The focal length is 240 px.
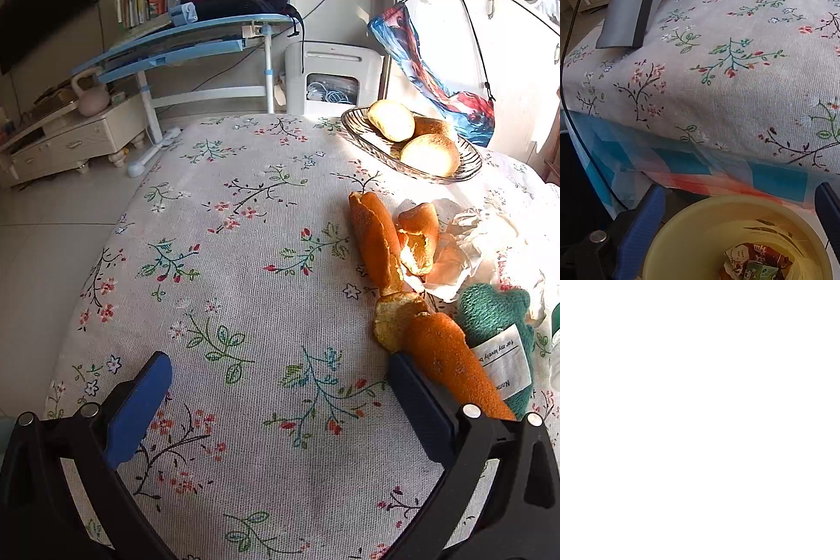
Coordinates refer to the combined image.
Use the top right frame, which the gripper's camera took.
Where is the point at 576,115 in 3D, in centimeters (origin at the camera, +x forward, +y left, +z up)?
(26.6, 15.3, 2.8)

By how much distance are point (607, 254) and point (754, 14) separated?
188 mm

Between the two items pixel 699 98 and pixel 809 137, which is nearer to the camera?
pixel 809 137

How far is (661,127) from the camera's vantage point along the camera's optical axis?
17.7 cm

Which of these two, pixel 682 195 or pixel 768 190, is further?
pixel 682 195

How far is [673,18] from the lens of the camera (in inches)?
8.20

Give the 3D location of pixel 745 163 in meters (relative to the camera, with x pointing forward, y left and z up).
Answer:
(0.215, -0.041, -0.021)

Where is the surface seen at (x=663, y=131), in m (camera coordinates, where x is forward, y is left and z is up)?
(0.179, 0.027, 0.006)

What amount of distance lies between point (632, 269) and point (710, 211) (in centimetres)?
22.7

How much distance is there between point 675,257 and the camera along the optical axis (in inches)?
12.16

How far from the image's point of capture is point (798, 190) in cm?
21.2

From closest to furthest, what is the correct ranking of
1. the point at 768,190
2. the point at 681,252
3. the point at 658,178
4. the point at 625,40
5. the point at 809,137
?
1. the point at 809,137
2. the point at 625,40
3. the point at 768,190
4. the point at 681,252
5. the point at 658,178

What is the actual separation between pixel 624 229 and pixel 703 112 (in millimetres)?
87

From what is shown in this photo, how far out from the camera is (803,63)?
0.393ft

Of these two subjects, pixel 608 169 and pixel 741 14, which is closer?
pixel 741 14

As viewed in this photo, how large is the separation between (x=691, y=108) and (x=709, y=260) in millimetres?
347

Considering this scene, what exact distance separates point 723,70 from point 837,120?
7.2 centimetres

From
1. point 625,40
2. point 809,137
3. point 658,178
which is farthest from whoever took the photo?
point 658,178

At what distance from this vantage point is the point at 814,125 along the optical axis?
113 millimetres

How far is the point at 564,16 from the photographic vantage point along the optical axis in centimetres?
262.1

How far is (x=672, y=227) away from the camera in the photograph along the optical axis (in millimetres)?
282

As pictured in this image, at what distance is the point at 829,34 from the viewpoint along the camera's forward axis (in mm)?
128

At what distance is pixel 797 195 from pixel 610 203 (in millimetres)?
248
